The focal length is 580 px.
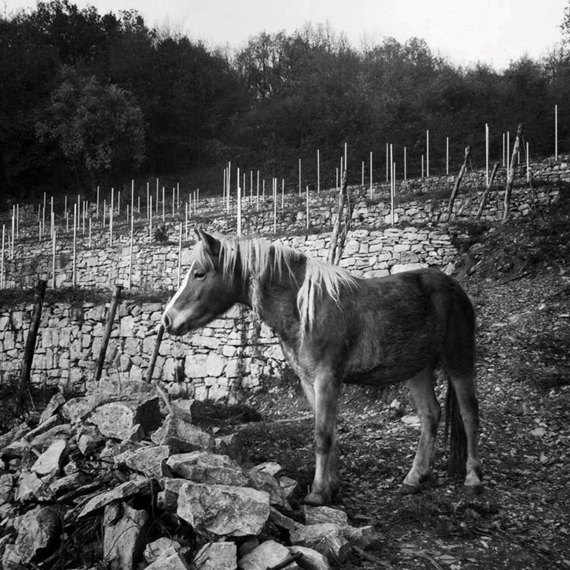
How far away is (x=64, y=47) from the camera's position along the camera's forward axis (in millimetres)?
46094

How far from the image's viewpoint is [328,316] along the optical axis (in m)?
4.39

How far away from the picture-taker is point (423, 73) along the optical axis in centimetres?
4725

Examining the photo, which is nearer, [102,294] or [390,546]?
[390,546]

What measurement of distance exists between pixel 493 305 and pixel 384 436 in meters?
5.15

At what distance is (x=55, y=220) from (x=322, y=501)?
106 feet

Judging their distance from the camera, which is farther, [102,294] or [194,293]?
[102,294]

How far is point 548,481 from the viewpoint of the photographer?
5.19 m

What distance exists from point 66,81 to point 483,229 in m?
31.3

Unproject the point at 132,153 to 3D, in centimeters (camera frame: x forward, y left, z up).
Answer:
(3681, 975, 840)

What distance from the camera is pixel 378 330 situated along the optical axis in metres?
4.54

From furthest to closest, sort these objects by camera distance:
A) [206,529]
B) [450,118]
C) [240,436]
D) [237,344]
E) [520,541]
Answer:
[450,118]
[237,344]
[240,436]
[520,541]
[206,529]

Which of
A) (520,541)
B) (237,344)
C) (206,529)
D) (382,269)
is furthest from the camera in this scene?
(382,269)

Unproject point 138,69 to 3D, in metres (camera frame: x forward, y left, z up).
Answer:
(44.69, 11.39, 16.69)

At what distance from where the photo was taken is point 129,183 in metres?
39.0

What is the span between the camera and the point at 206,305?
4.44m

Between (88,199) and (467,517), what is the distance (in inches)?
1420

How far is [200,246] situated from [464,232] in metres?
11.8

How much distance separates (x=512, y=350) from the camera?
8625 millimetres

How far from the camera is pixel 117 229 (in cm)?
2567

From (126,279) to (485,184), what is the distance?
1370 cm

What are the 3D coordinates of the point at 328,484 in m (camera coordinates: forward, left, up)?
(4.28, -0.32, -1.48)

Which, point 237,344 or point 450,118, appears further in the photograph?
point 450,118
